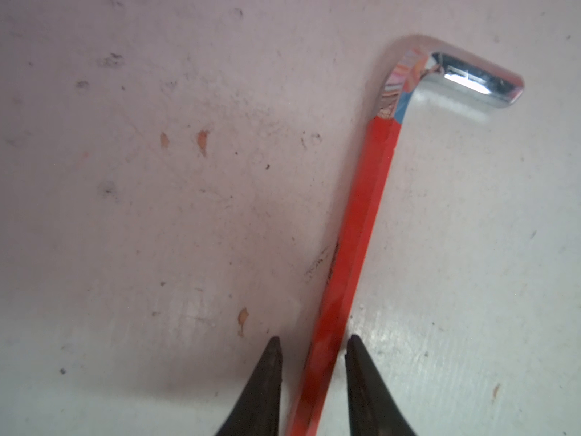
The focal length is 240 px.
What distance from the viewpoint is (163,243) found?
0.302ft

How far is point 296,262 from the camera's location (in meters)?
0.095

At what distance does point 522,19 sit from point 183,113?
0.130 meters

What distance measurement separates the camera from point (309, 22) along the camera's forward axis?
0.083m

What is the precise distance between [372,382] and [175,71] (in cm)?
11.0

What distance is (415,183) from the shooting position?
0.091m

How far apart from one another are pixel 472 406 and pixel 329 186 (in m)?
0.116

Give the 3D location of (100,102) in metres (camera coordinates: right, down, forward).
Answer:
(-0.061, -0.035, 0.085)

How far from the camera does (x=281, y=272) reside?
9.5 cm

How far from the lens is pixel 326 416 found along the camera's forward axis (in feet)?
0.344

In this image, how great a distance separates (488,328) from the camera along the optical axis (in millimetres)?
101

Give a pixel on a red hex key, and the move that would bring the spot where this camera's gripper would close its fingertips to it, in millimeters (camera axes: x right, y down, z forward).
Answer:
(361, 211), offset (17, -52, -11)

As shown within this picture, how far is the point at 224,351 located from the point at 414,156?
102 millimetres

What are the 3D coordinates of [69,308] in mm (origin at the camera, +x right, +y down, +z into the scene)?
(-77, 30, 94)

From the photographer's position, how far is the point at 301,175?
90 millimetres
